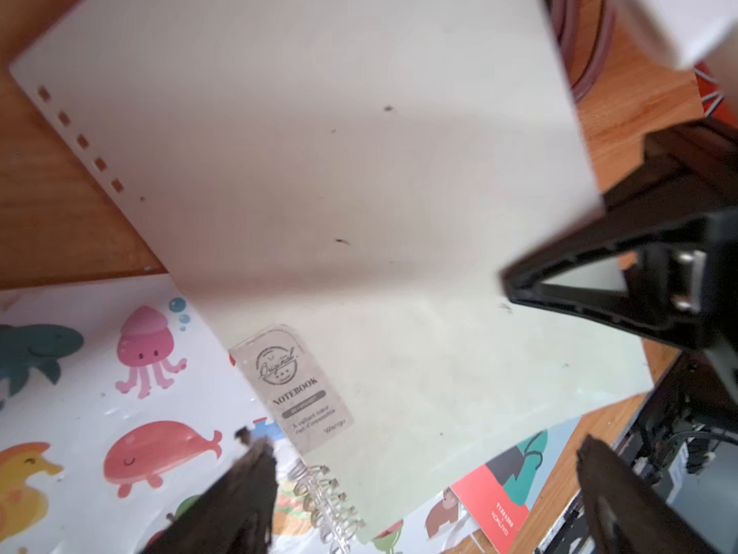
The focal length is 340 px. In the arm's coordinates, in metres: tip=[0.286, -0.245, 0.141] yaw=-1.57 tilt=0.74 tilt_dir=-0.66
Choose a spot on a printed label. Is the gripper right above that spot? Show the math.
Printed label: at (295, 386)
Going straight down, the gripper lands at: (330, 390)
Error right in the picture ≈ -0.015 m
Error up in the picture ≈ 0.001 m
Picture right, in the arm's axes = (cos(yaw), sin(yaw)) = (cos(-1.57), sin(-1.57)) = (0.001, -1.000)
Picture up, in the arm's axes = (-sin(yaw), cos(yaw)) = (1.000, 0.001)
Move = error right × picture right + error up × picture up = -0.015 × (0.001, -1.000) + 0.001 × (1.000, 0.001) = (0.001, 0.015) m
Goal = tip + move = (0.286, -0.245) + (0.001, 0.015) = (0.287, -0.230) m
Distance to move = √(0.001² + 0.015²) = 0.015 m
Lined up (within 0.02 m)? 0.015 < 0.02, so yes
